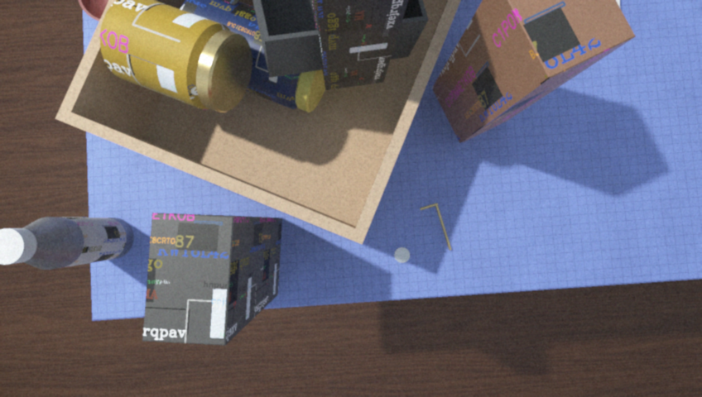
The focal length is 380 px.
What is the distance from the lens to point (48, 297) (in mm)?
1270

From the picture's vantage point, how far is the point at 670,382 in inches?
48.36

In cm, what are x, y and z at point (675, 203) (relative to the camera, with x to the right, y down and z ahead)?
(38.7, 0.5, 44.9)

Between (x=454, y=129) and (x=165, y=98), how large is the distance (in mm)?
354

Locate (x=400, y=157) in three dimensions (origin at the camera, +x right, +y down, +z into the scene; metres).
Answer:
(0.060, -0.050, 0.456)

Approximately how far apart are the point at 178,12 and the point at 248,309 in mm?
263

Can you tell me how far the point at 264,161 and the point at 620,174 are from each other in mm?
428

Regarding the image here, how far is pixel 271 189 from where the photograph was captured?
1.486ft

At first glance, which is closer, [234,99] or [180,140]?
[234,99]

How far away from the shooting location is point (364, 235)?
1.089 feet

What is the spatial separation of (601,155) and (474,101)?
206 mm

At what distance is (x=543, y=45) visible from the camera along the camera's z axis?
0.807 feet

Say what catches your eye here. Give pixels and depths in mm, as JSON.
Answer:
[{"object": "box", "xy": [523, 57], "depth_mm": 261}, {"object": "bottle", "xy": [65, 241], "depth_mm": 352}, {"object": "jar", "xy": [176, 54], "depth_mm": 310}, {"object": "coin", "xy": [401, 255], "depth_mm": 448}]

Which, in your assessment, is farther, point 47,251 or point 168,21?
point 47,251

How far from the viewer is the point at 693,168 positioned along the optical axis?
1.480 ft

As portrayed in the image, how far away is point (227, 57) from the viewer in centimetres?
32.4

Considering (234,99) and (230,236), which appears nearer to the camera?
(230,236)

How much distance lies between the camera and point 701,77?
0.457m
